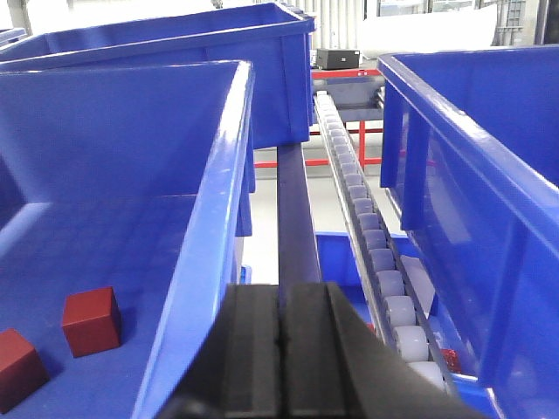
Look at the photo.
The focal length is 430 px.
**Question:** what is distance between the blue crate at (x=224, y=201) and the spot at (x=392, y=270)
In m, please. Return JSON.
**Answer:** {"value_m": 0.297}

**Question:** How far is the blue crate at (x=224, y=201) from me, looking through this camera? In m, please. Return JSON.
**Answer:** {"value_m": 0.207}

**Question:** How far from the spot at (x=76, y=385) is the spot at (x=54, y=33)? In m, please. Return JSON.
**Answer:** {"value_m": 0.751}

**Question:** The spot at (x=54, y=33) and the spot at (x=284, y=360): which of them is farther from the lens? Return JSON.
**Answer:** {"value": "spot at (x=54, y=33)"}

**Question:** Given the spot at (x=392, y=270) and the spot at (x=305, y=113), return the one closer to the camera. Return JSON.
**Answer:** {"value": "spot at (x=392, y=270)"}

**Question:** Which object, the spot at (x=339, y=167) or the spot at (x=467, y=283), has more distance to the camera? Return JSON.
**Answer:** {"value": "spot at (x=339, y=167)"}

